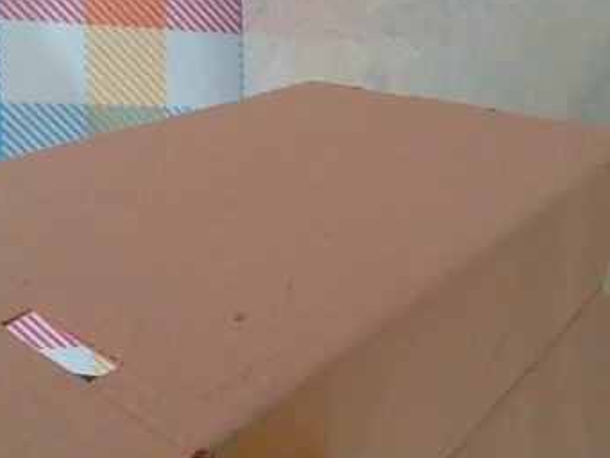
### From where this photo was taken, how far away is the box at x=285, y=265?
The depth is 10.8 centimetres.

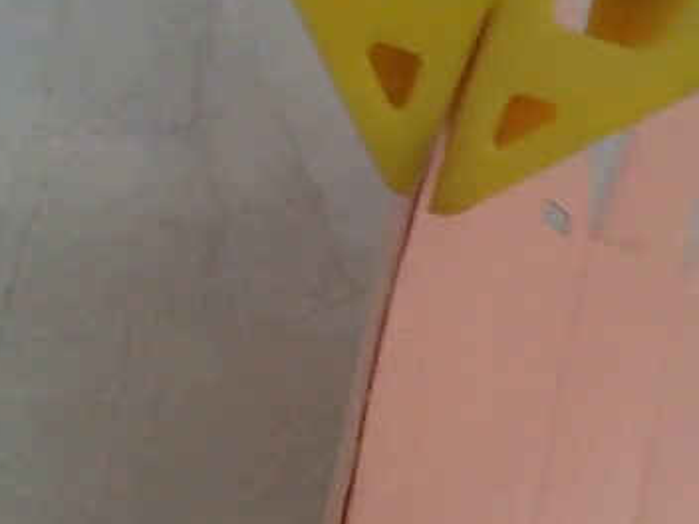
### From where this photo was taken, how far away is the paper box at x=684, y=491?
The depth is 25.7 centimetres.

